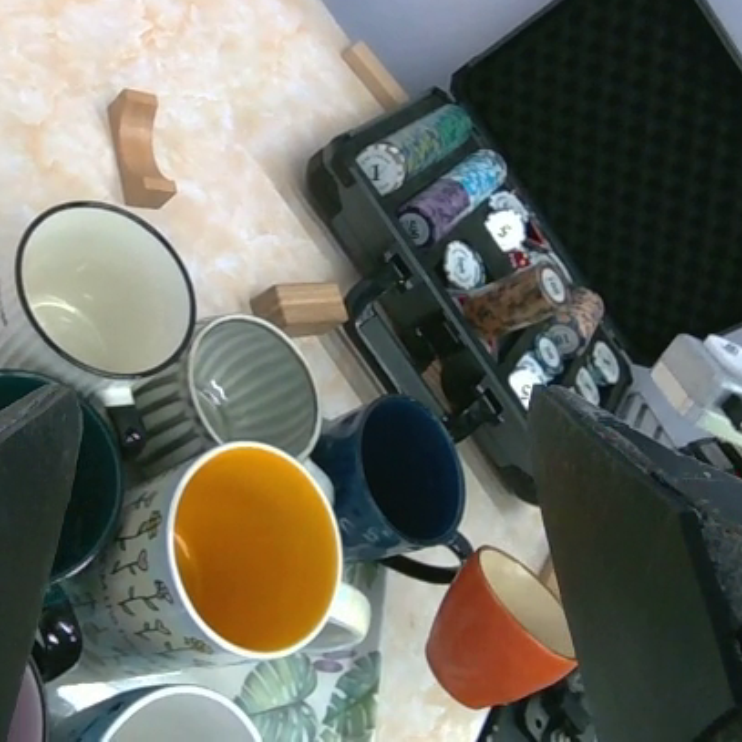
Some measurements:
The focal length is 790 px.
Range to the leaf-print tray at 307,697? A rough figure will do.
45 centimeters
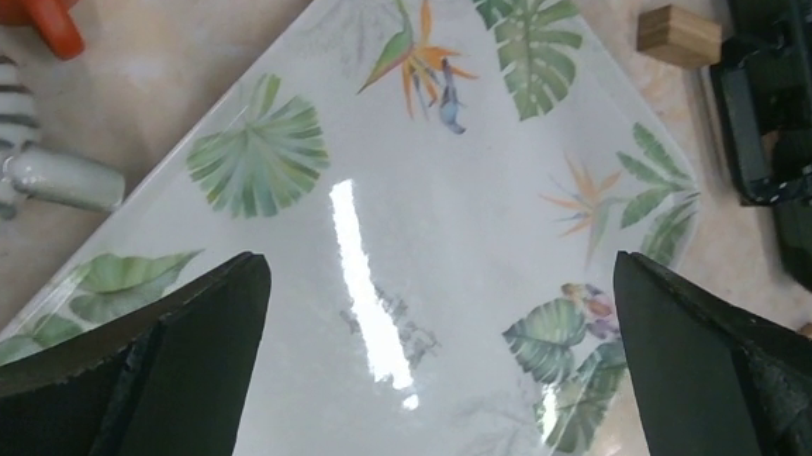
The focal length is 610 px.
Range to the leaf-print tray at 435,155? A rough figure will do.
35 centimeters
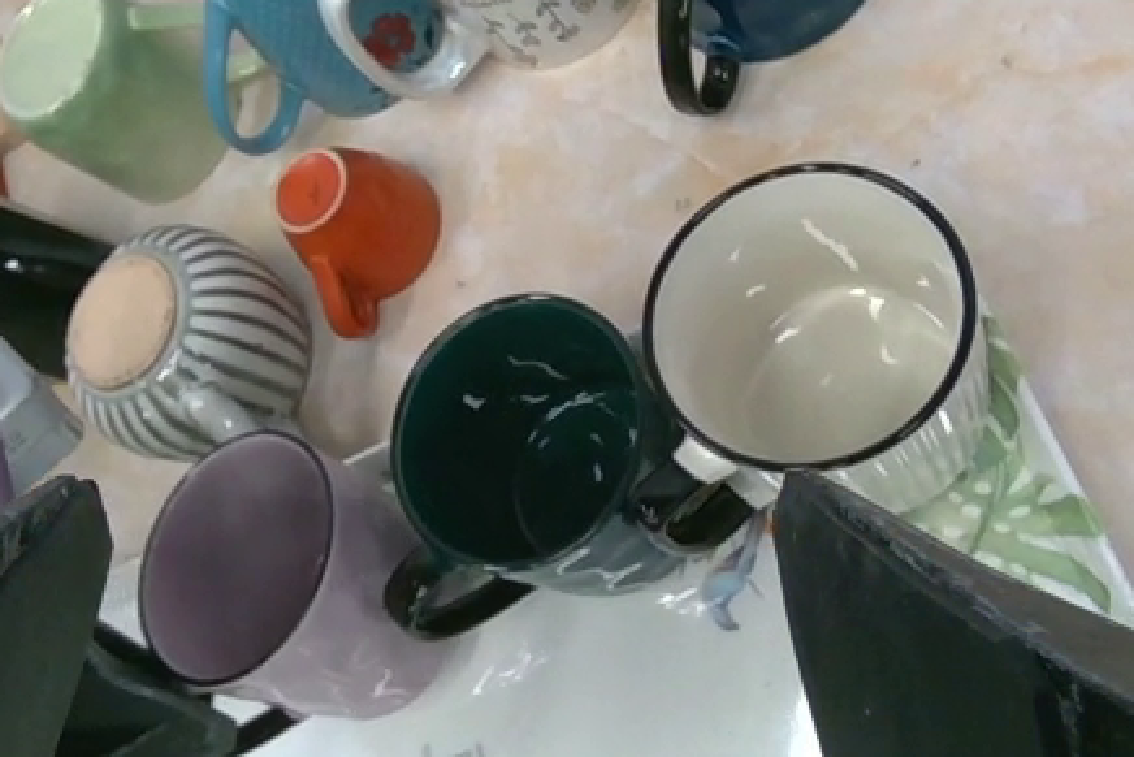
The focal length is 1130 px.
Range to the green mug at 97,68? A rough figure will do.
51 centimeters
